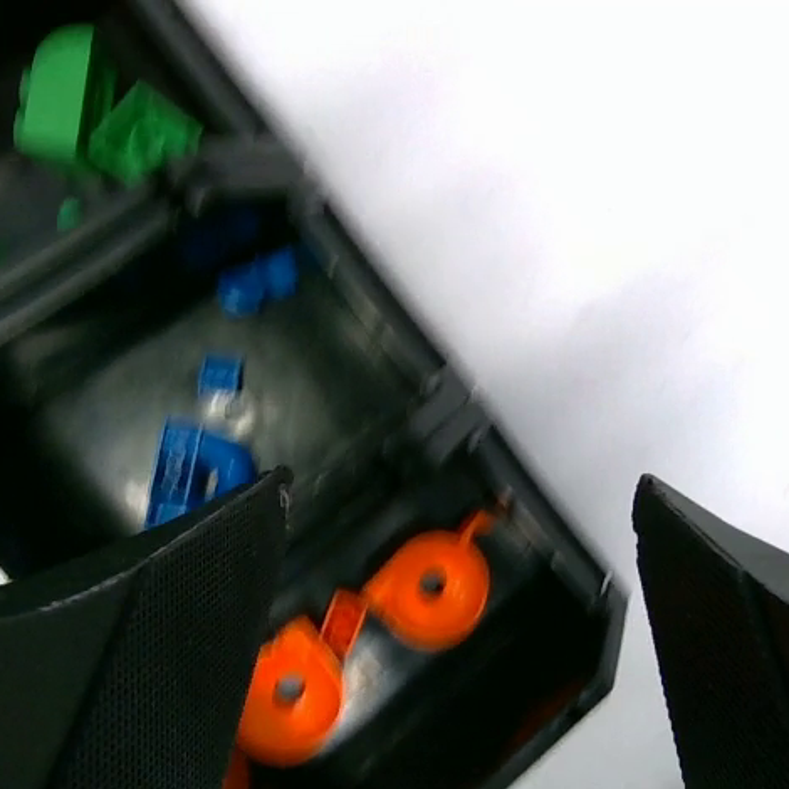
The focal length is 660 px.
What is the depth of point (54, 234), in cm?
21.4
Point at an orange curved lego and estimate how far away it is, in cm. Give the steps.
Position in the image: (294, 692)
Edges: (276, 765), (313, 627)
Apparent size = sqrt((313 - 276)**2 + (765 - 627)**2) = 143 px
Real size ~ 5.7 cm
Depth = focal length * real size / apparent size = 660 * 5.7 / 143 = 26.3 cm
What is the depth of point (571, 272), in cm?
33.6
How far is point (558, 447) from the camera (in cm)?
33.2
